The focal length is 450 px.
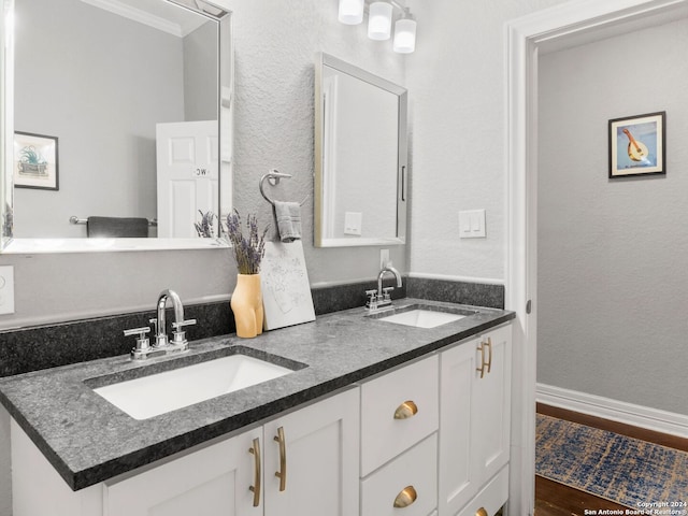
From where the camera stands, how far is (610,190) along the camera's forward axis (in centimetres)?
276

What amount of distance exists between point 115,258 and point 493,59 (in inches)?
65.9

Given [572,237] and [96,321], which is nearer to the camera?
[96,321]

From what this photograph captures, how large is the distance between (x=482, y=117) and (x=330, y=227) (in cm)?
83

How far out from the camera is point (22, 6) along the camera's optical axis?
1.05 metres

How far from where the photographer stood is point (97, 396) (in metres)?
0.89

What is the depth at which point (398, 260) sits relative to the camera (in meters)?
2.18

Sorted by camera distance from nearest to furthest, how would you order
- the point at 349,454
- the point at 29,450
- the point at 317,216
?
1. the point at 29,450
2. the point at 349,454
3. the point at 317,216

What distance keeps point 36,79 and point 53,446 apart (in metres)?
0.86

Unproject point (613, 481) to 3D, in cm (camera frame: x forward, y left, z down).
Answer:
(208, -125, 104)

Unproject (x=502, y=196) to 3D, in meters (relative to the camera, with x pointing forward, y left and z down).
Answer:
(1.91, -0.67, -0.26)

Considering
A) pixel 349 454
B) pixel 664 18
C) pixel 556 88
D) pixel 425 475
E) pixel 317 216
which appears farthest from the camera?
pixel 556 88

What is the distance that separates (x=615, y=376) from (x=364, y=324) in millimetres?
2066

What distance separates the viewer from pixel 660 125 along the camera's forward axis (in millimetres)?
2564

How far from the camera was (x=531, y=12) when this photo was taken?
1816mm

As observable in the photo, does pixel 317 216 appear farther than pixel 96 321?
Yes

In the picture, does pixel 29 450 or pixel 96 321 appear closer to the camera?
pixel 29 450

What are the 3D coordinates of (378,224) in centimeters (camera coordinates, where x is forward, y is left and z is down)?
(206, -16, -16)

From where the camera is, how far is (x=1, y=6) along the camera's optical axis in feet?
3.39

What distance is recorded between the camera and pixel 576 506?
192 cm

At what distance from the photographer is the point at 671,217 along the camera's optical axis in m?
2.55

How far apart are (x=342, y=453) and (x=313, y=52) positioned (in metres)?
1.45

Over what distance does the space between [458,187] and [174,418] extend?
1.61m
